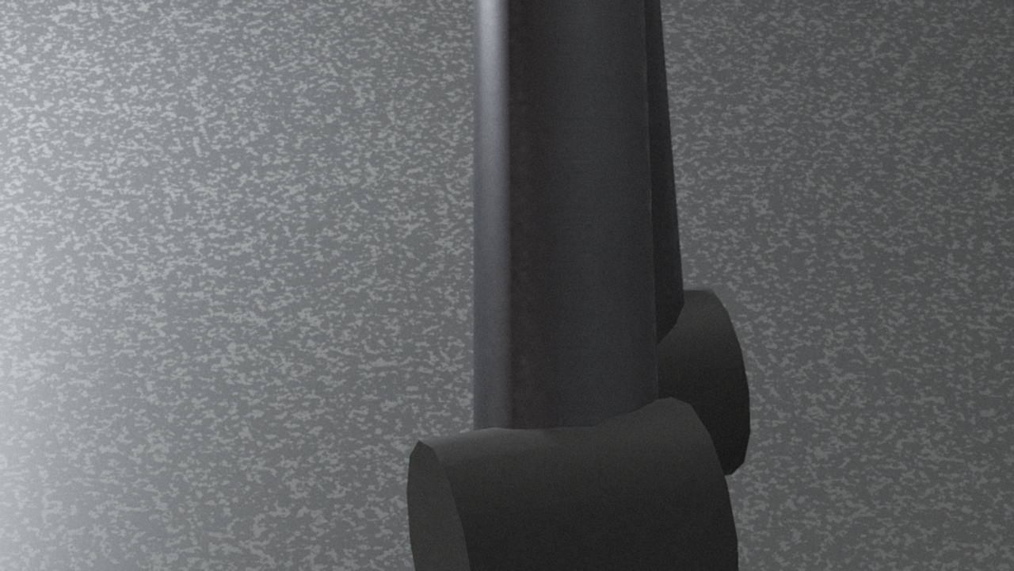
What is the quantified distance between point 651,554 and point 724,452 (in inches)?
9.77

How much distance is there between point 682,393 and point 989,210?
0.483 meters

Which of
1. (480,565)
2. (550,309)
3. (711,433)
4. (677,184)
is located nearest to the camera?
(480,565)

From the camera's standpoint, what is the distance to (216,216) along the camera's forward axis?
144.0 centimetres

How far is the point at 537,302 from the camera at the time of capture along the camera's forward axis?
2.735 ft

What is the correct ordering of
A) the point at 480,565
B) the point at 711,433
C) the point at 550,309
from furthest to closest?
the point at 711,433
the point at 550,309
the point at 480,565

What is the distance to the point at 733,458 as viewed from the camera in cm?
104.2

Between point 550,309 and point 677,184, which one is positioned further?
point 677,184

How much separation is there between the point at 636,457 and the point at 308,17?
0.870 m

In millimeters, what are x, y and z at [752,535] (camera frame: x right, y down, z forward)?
(109, 111, 1219)

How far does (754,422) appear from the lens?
1.292m

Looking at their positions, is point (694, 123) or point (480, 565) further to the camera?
point (694, 123)

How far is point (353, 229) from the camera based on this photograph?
1.431 m

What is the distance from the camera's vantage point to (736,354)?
1.029m

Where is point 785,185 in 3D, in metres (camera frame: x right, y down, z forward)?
(0.150, -0.053, 1.476)

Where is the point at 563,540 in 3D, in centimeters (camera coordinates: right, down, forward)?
(1.6, 7.3, 78.7)

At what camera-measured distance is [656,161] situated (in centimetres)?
101.5

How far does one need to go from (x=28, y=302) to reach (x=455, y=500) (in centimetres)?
62.6

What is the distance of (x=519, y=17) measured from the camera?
885 mm

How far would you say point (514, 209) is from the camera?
2.796 ft

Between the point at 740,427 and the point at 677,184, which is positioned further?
the point at 677,184

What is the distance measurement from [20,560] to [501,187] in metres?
0.423
